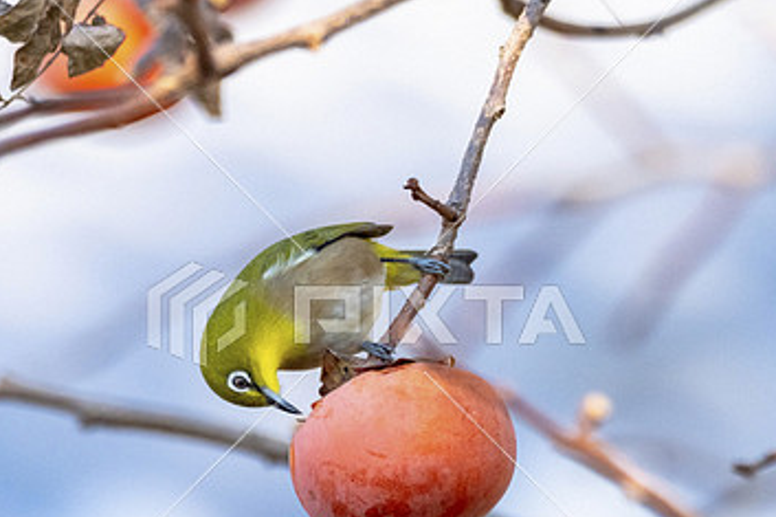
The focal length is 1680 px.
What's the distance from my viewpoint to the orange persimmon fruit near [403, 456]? 52.1 centimeters
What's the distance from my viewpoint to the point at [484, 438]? 52.5 centimeters
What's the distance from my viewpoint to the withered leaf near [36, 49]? 57.3 centimeters
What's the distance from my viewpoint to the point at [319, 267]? 84.0 centimeters
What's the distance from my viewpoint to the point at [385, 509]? 52.1 centimeters
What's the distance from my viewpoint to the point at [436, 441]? 52.0 centimeters
